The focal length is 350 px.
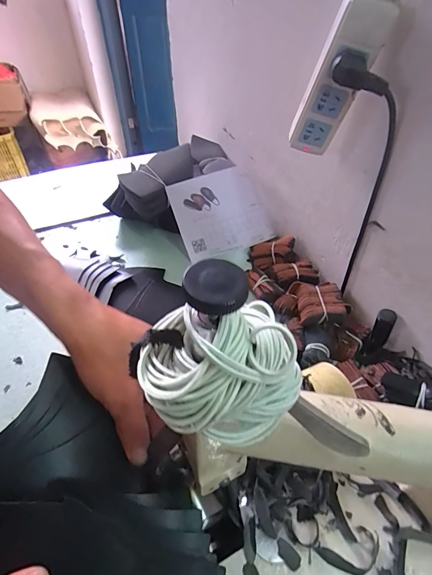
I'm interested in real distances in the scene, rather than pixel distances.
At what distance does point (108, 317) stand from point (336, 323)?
0.370 meters

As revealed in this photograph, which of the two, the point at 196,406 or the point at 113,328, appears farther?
the point at 113,328

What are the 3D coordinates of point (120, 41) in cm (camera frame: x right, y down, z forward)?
(-47.1, -122.0, 171.8)

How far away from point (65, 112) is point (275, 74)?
6.104 feet

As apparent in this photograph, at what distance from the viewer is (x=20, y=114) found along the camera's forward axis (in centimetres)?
186.5

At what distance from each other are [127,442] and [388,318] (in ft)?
1.210

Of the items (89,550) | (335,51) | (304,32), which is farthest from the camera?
(304,32)

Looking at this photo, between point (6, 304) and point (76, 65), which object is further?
point (76, 65)

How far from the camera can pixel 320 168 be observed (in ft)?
1.662

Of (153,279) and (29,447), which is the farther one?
(153,279)

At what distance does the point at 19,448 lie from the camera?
0.828 ft

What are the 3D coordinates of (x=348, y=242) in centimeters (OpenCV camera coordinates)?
(19.5, -6.6, 50.8)

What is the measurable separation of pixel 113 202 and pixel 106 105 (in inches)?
61.81

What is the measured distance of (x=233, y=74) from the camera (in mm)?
672

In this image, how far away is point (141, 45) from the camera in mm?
1710

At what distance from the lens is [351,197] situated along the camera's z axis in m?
0.484

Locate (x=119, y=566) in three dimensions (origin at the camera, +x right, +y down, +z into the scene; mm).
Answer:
(-58, 168, 208)

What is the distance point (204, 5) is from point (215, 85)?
0.442ft

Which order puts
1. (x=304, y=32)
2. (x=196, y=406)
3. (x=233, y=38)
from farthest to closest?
(x=233, y=38) > (x=304, y=32) > (x=196, y=406)

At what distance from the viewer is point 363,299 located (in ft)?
1.716

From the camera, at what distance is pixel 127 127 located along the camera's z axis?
2.050 meters

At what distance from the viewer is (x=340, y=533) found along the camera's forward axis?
251 millimetres

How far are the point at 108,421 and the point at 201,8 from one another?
766mm
